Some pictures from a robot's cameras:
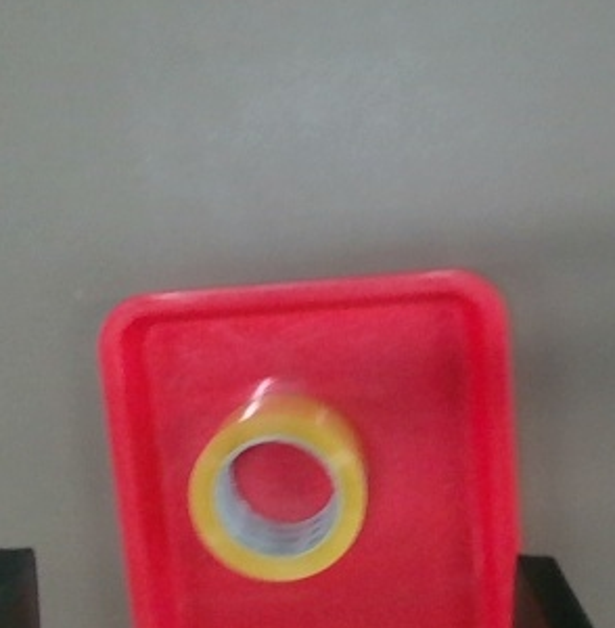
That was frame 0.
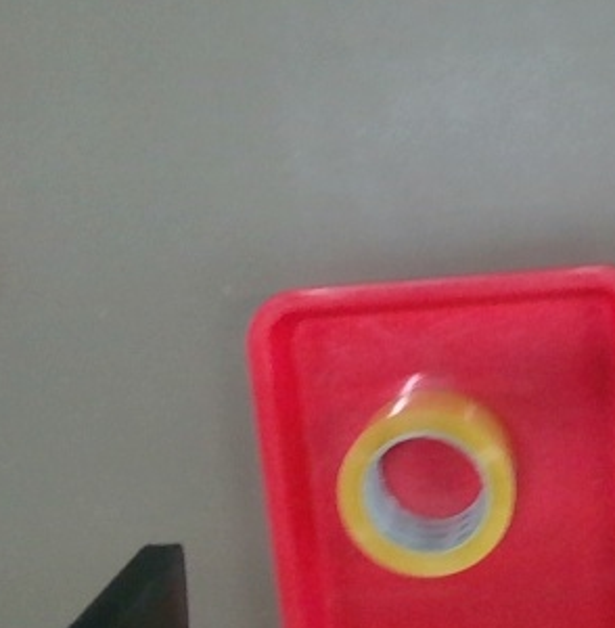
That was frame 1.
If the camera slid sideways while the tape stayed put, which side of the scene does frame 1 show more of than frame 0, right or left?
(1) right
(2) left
(2) left
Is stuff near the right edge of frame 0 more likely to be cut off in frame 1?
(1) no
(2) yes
(2) yes
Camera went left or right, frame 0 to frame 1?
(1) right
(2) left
(2) left
